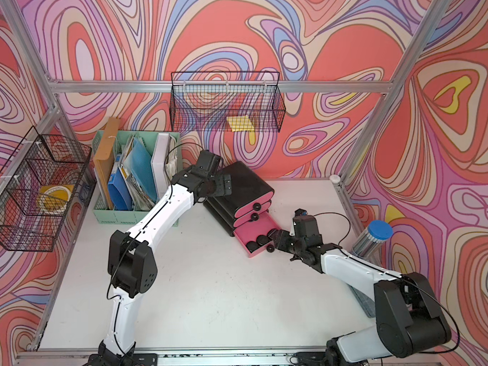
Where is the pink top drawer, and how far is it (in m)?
(257, 205), 0.929 m
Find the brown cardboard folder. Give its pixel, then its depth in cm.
(104, 162), 82.3 cm
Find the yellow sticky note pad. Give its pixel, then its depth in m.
(241, 123), 0.930 m
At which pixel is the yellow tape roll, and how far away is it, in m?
(53, 199), 0.711 m
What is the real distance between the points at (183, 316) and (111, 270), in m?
0.372
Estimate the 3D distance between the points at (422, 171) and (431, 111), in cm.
17.8
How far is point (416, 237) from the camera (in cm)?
82.7
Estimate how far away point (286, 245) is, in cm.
83.5
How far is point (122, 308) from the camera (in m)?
0.587
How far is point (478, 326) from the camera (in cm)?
64.5
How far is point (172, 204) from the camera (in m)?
0.600
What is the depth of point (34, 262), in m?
0.862
